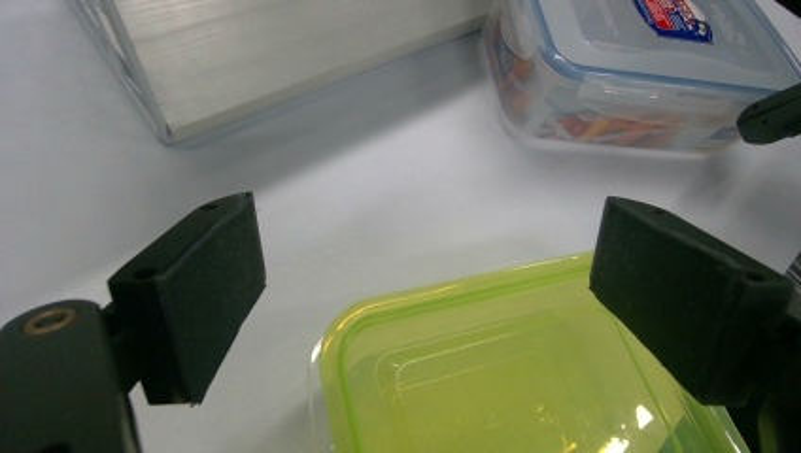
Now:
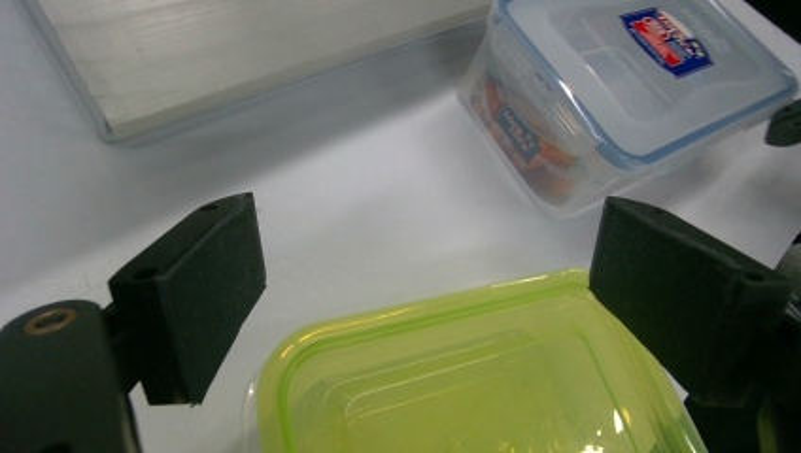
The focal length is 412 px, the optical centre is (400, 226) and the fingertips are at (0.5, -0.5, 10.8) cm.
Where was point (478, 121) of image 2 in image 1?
[502, 116]
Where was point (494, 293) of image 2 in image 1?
[520, 274]
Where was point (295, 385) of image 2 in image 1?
[350, 356]
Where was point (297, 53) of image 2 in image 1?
[332, 59]
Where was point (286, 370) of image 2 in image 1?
[343, 340]
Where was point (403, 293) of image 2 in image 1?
[437, 277]
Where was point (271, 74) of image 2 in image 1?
[309, 79]
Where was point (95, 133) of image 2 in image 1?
[155, 136]
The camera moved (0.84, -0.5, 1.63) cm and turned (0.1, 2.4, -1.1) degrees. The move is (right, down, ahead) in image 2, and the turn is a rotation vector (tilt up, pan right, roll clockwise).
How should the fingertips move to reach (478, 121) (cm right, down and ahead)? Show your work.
Match in image 1: (502, 116)
Lens distortion: small
With the camera's turn undone = (502, 116) rotated by (-0.1, -2.4, 1.1) degrees = (486, 120)
Parallax in x = 486 - 478 = 8 px, too small to triangulate
Estimated depth ~ 26.2 cm
Right of the camera = (x - centre x) * depth / focal length = (478 - 400) * 26.2 / 412 = 5.0 cm
Down from the camera = (y - centre y) * depth / focal length = (121 - 226) * 26.2 / 412 = -6.7 cm
Offset = (right, down, depth) - fingertips = (5.0, -6.7, 26.2) - (0.5, -0.5, 10.8) = (4.5, -6.2, 15.4) cm
Between the fingers? no
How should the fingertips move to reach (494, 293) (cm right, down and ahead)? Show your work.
Match in image 1: (520, 274)
Lens distortion: small
With the camera's turn undone = (520, 274) rotated by (-0.1, -2.4, 1.1) degrees = (501, 276)
Parallax in y = 276 - 293 = -17 px
Pixels from centre = 276 - 226 = 50 px
Depth = (focal length * move down - pixels from centre * move ahead) / parallax = (412 * (-0.5) - 50 * 1.63) / (-17) = (-206 - 81.5) / (-17) = -287.5 / (-17) = 16.9 cm
Right of the camera = (x - centre x) * depth / focal length = (494 - 400) * 16.9 / 412 = 3.9 cm
Down from the camera = (y - centre y) * depth / focal length = (293 - 226) * 16.9 / 412 = 2.7 cm
Offset = (right, down, depth) - fingertips = (3.9, 2.7, 16.9) - (0.5, -0.5, 10.8) = (3.4, 3.2, 6.1) cm
Between the fingers? no
